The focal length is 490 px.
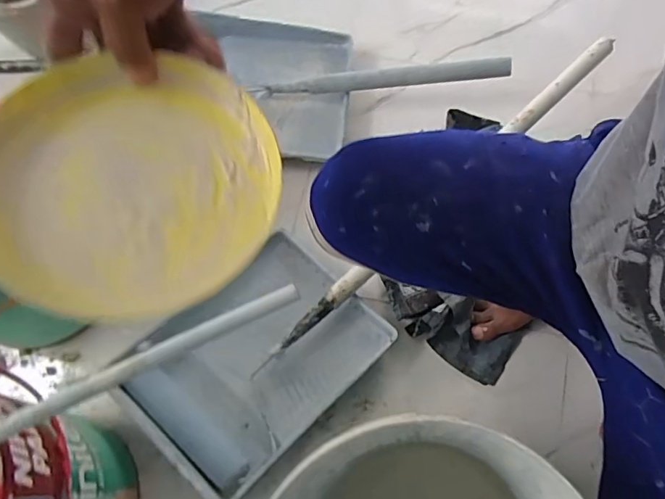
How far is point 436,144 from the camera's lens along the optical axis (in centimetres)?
45.9

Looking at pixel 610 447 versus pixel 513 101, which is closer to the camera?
pixel 610 447

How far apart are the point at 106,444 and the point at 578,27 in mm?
1209

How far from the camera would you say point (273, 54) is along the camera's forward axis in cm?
99.3

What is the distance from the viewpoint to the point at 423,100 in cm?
94.8

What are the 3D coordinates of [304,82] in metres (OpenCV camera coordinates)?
(-0.040, -0.291, 0.922)

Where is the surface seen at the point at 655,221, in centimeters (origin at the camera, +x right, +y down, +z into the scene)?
(22.1, -2.0, 30.6)

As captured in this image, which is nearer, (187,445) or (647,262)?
(647,262)

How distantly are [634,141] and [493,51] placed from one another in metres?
0.723

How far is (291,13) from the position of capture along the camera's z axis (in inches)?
45.27

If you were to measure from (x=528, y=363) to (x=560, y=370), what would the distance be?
0.170ft

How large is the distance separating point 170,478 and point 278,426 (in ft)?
0.635

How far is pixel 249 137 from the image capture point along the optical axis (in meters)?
0.360

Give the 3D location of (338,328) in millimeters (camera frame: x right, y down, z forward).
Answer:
(14, 129, 791)

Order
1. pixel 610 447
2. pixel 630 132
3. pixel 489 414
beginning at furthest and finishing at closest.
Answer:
pixel 489 414, pixel 610 447, pixel 630 132

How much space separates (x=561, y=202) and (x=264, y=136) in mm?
280

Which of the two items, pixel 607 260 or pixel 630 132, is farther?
pixel 607 260

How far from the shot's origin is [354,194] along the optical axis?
42.9cm

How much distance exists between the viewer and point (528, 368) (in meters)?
0.725

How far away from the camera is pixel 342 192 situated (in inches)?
17.00

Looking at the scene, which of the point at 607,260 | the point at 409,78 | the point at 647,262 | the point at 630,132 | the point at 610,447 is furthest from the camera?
the point at 409,78

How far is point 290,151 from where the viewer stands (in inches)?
34.99

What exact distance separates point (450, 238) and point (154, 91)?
0.255m
